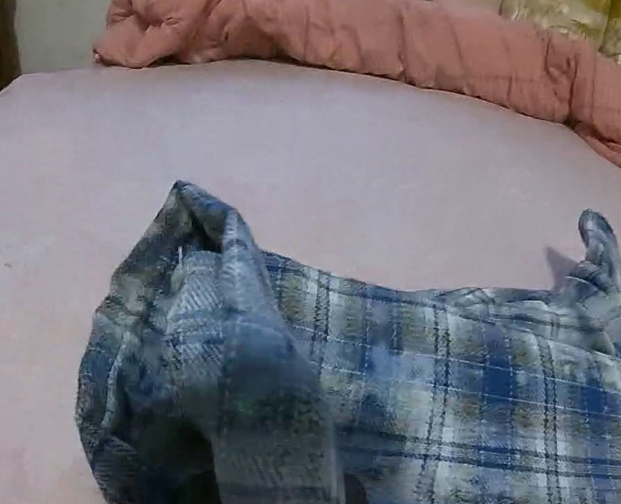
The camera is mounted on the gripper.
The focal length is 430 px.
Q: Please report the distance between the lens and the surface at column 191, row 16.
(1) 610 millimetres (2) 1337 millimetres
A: 1
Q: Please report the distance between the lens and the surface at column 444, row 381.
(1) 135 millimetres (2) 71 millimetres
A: 1
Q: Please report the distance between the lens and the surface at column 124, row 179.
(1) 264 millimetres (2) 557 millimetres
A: 1
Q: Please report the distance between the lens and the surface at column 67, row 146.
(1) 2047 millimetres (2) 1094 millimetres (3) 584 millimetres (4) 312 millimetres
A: 4
